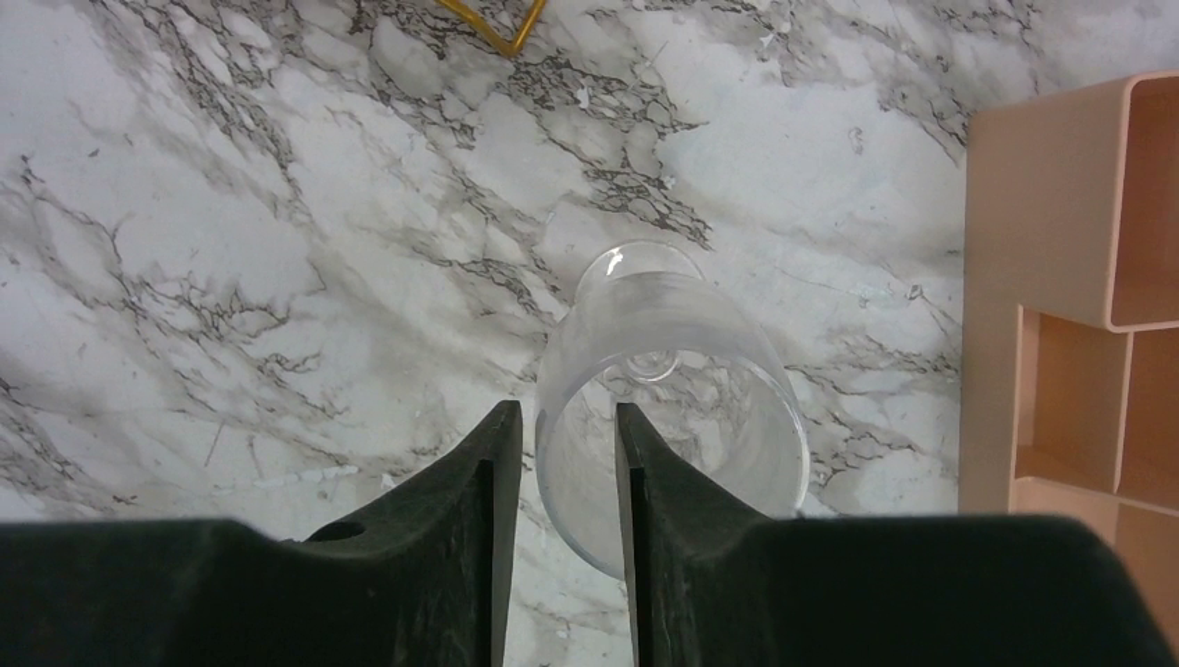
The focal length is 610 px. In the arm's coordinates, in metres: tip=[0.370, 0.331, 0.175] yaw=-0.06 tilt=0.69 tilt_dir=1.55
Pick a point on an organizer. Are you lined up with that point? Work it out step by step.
Organizer: at (1069, 339)
Going straight down, the gripper lands at: (571, 413)
Offset right in the image ≈ 0.213 m
Offset up in the image ≈ -0.005 m (measured parallel to the ground, though from here the point appears above the landing spot)
Image right, in the arm's axes = (cos(yaw), sin(yaw)) = (cos(-0.06), sin(-0.06)) = (0.998, -0.060)
Image up, in the arm's axes = (-sin(yaw), cos(yaw)) = (0.060, 0.998)
Move = offset right * image right + offset up * image up = 0.213 * (0.998, -0.060) + (-0.005) * (0.060, 0.998) = (0.212, -0.018) m
Target = tip + move = (0.370, 0.331) + (0.212, -0.018) = (0.582, 0.313) m
Length of the move = sqrt(0.212^2 + (-0.018)^2) = 0.213 m
Lined up (within 0.02 m)? 0.213 >= 0.02, so no
